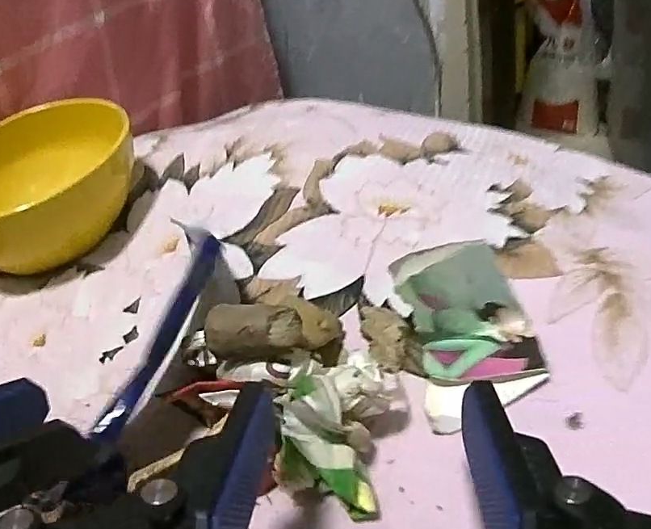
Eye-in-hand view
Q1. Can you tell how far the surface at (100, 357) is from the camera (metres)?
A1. about 0.213 m

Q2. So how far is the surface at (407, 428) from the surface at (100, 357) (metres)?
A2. about 0.146 m

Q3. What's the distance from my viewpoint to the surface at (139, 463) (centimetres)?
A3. about 16.2 cm

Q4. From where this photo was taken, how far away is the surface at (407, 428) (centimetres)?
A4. about 15.1 cm

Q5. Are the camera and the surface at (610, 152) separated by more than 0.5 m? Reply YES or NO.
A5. YES

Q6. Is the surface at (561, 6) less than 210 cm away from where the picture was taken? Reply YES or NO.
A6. YES

